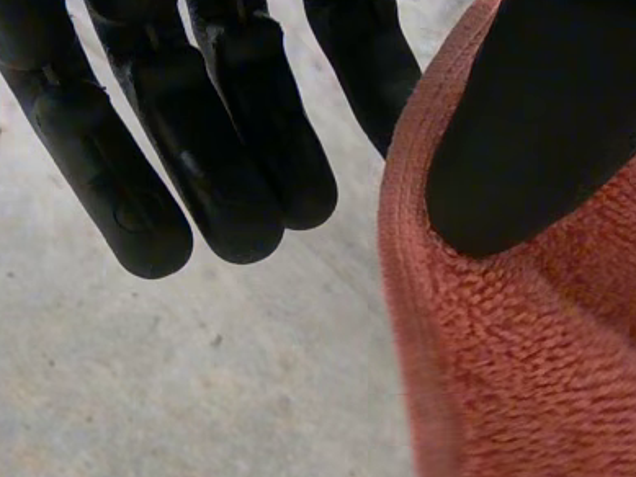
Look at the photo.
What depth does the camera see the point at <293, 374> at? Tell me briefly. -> Looking through the camera, the point at <293, 374> is about 0.582 m away.
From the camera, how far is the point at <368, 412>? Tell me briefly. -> Seen from the camera, the point at <368, 412> lies at a depth of 0.576 m.
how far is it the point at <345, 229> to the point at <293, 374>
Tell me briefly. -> From the point at <345, 229> to the point at <293, 374> it is 0.149 m.
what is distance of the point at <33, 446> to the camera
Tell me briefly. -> The estimated depth of the point at <33, 446> from the camera is 0.550 m.
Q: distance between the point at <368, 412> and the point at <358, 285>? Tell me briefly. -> The distance of the point at <368, 412> from the point at <358, 285> is about 0.119 m.
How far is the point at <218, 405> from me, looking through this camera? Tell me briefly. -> Seen from the camera, the point at <218, 405> lies at a depth of 0.570 m.
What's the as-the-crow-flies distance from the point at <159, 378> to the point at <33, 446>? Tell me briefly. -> The point at <159, 378> and the point at <33, 446> sit about 0.122 m from each other.
